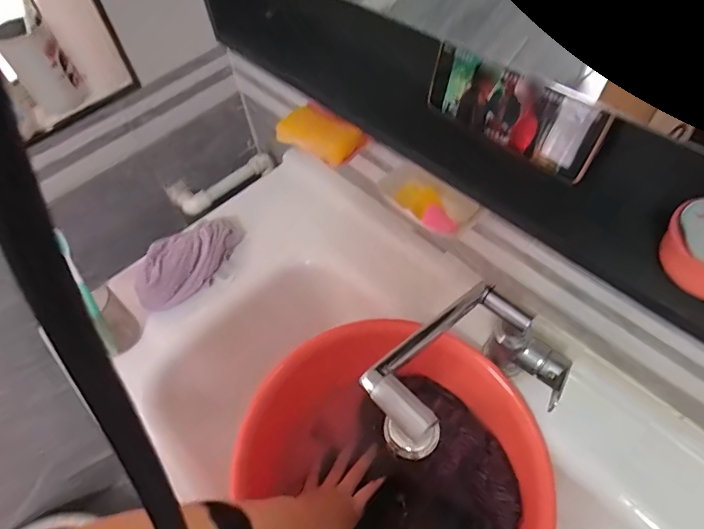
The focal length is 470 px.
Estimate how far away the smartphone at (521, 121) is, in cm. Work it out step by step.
Edge pixels: (435, 63), (600, 149)
Physical size across the line of sight ≈ 16.5 cm
Size in pixels = √((600 − 435)² + (149 − 63)²) = 186 px
Distance = focal length × physical size ÷ size in pixels = 470 × 16.5 ÷ 186 = 41.7 cm
